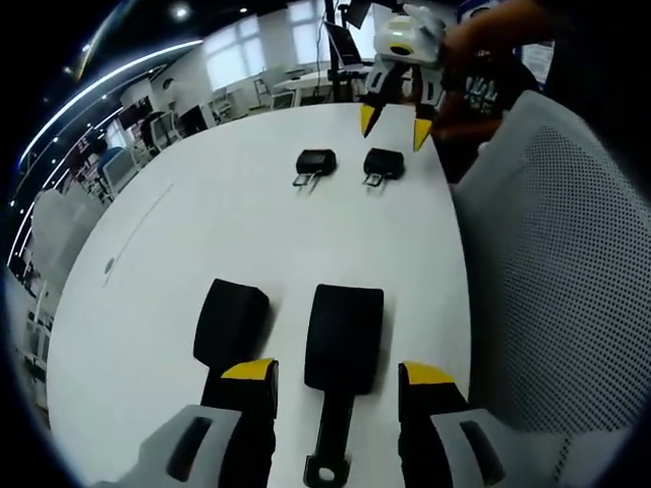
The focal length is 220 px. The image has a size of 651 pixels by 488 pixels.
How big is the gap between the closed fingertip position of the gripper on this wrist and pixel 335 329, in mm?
23

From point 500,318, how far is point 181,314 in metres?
0.315

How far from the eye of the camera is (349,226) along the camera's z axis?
0.226 m

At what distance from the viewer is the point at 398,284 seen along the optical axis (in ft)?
0.593

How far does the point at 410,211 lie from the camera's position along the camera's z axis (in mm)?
230

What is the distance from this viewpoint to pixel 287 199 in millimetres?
265

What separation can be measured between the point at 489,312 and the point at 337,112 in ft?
1.845

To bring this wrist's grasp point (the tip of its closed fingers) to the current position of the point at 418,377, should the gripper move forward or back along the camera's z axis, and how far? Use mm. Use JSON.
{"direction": "back", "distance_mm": 34}

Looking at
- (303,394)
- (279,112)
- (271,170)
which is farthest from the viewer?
(279,112)

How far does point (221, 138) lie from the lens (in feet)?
1.618

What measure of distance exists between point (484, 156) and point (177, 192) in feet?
1.720

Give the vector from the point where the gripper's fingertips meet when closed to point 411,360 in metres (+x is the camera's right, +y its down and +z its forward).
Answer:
(0.053, 0.018, 0.026)

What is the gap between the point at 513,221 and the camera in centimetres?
15.7

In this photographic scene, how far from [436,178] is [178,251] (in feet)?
1.221

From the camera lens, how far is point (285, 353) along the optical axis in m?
0.155

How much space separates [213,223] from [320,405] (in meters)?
0.255

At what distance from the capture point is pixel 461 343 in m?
0.142

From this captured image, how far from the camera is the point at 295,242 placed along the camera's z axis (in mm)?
221

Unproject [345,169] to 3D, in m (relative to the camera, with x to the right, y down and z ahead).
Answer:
(0.014, -0.130, 0.294)

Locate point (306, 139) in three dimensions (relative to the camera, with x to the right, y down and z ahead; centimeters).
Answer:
(-5.7, -23.5, 37.6)

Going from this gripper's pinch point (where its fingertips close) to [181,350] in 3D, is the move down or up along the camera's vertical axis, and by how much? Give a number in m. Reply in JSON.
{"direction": "down", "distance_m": 0.032}

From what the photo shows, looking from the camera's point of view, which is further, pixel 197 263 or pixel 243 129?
pixel 243 129

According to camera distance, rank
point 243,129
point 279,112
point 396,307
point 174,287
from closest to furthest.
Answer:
point 396,307 → point 174,287 → point 243,129 → point 279,112

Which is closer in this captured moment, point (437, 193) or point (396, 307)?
point (396, 307)

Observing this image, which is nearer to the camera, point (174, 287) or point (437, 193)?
point (174, 287)

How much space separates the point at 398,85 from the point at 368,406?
367 mm

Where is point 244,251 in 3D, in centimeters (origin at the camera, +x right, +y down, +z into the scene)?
(-9.9, -0.8, 22.1)
